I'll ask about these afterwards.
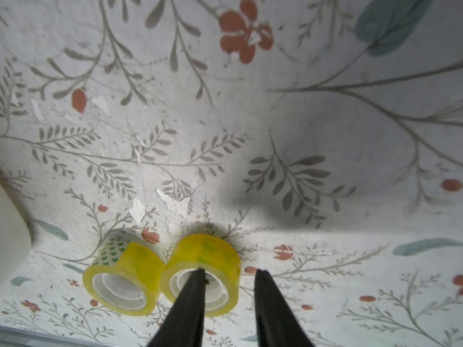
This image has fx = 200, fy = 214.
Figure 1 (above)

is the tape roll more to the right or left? Left
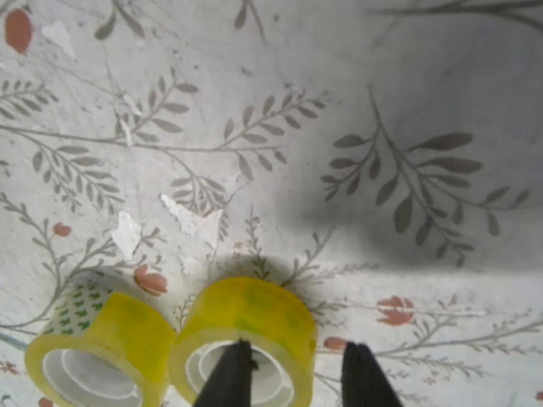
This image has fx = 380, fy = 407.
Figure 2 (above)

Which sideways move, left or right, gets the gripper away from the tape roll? Right
